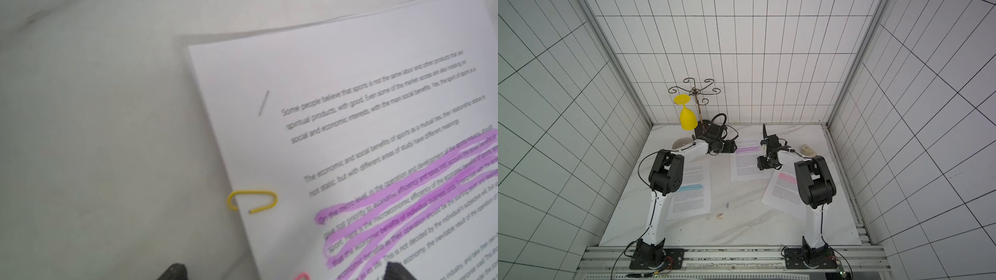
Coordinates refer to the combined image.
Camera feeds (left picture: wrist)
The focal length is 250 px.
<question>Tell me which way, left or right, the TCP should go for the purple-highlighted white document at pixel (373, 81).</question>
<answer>right</answer>
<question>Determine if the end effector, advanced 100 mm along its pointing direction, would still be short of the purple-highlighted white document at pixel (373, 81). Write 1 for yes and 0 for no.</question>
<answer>0</answer>
